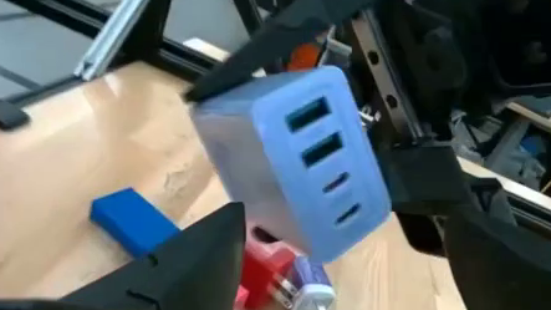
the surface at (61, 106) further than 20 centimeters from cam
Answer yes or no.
yes
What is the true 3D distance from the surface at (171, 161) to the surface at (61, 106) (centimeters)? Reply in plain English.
The 3D distance between the surface at (171, 161) and the surface at (61, 106) comes to 12.2 centimeters.
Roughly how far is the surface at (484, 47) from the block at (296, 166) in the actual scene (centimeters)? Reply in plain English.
As the crow flies, the surface at (484, 47) to the block at (296, 166) is 9.6 centimeters.
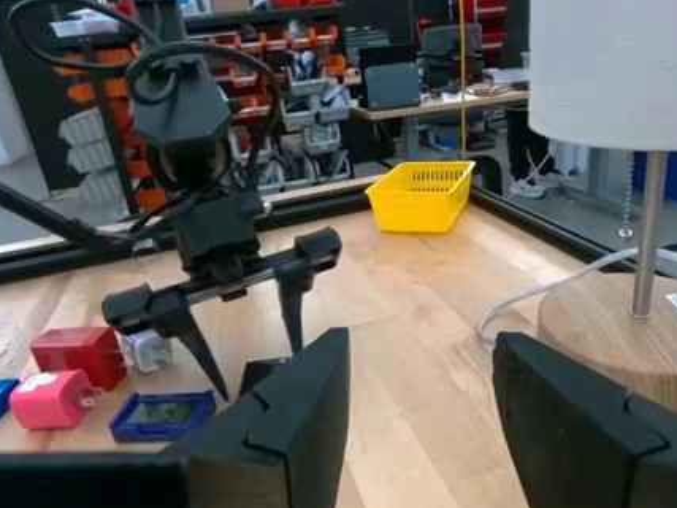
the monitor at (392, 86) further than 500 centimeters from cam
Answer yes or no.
no
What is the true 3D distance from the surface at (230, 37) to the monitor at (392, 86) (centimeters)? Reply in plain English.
The 3D distance between the surface at (230, 37) and the monitor at (392, 86) comes to 71.9 centimeters.
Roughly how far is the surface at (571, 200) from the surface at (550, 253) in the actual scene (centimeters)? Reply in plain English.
As the crow flies, the surface at (571, 200) to the surface at (550, 253) is 295.7 centimeters.
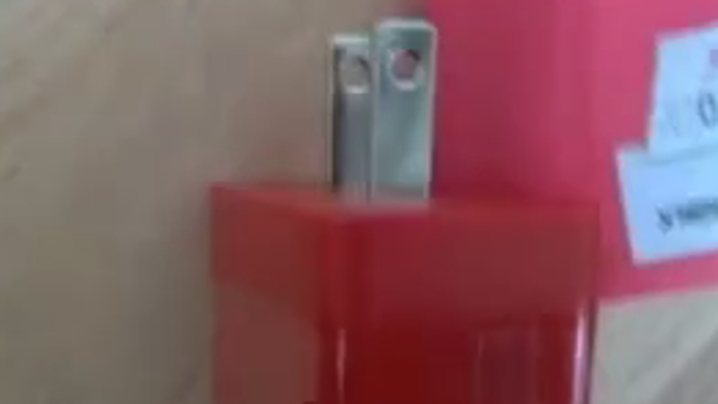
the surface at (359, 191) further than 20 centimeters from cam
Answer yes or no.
no
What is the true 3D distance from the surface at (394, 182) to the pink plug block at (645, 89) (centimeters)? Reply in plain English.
The 3D distance between the surface at (394, 182) and the pink plug block at (645, 89) comes to 2.7 centimeters.
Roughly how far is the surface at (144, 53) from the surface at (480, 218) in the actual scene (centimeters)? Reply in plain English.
As the crow flies, the surface at (144, 53) to the surface at (480, 218) is 5.4 centimeters.
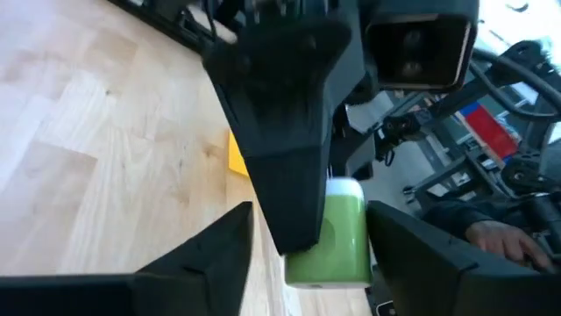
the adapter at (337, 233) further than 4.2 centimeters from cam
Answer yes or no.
yes
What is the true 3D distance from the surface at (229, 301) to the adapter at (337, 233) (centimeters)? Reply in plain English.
The 3D distance between the surface at (229, 301) and the adapter at (337, 233) comes to 3.9 centimeters.
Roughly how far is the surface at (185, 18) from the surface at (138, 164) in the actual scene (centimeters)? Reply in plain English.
As the crow flies, the surface at (185, 18) to the surface at (138, 164) is 30.3 centimeters.
